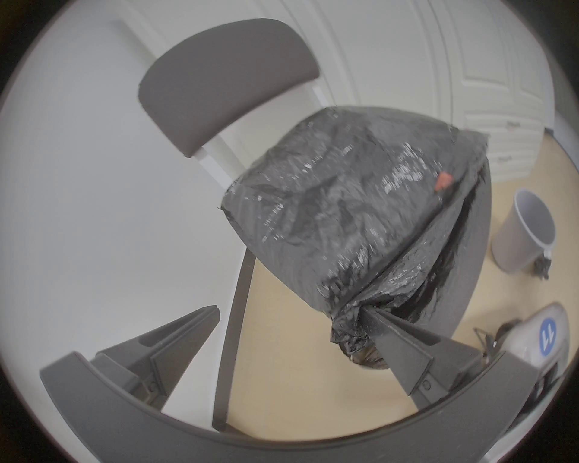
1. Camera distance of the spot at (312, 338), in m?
0.511 m
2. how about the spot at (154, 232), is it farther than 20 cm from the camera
Yes
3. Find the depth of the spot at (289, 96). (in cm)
36.1 cm
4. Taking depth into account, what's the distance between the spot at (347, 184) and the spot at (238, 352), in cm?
79.8 cm
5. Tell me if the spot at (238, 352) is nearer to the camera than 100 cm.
Yes
